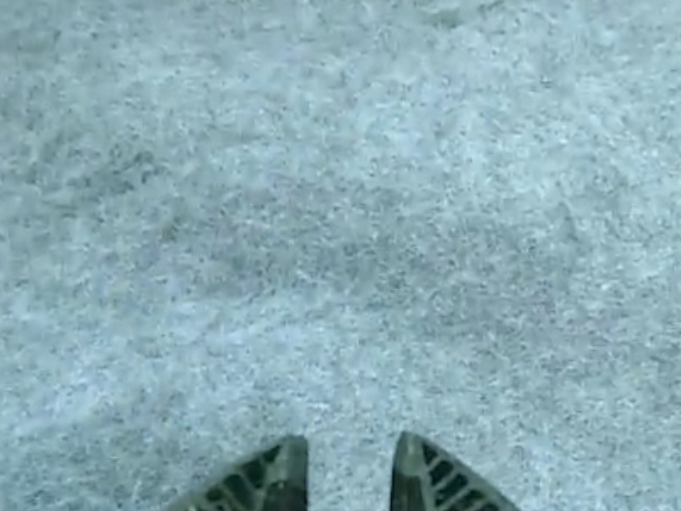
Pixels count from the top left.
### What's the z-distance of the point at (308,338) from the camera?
I'd say 0.228 metres.

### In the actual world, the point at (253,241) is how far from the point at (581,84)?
They're about 0.131 metres apart.

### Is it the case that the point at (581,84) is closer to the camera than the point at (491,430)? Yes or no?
No.

